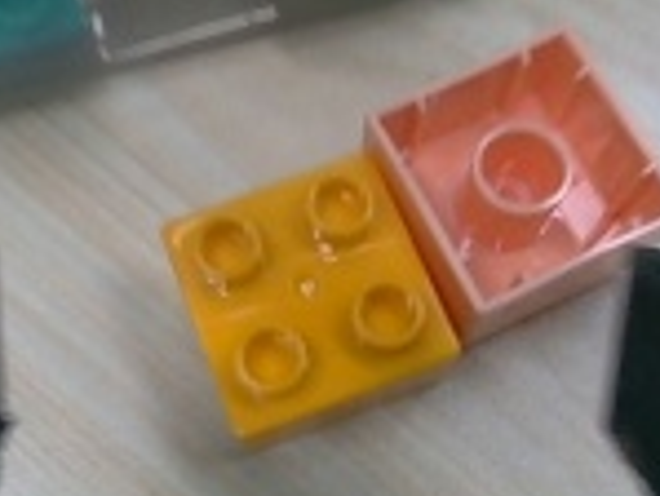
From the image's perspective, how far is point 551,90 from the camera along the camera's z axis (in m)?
0.14

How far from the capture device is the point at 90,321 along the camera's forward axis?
148 millimetres

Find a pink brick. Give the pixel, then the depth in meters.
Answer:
(529, 174), 0.136 meters

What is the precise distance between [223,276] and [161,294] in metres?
0.03

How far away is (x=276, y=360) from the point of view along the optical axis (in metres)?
0.13

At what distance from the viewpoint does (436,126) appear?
137 millimetres

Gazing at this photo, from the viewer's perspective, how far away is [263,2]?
163mm

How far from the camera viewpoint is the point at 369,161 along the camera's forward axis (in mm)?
136

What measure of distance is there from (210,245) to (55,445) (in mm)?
40

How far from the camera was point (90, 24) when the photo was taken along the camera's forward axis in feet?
0.52

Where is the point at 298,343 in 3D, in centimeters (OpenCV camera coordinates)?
(-0.4, 1.2, 12.5)

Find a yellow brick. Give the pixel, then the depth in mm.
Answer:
(312, 294), 130 mm

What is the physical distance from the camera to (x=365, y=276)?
13.1 centimetres

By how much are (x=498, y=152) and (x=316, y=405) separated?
43 mm

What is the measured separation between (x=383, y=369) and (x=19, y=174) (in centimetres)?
7.0

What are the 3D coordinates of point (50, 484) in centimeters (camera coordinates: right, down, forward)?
(-4.2, 3.5, 14.0)

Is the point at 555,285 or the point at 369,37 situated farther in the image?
the point at 369,37
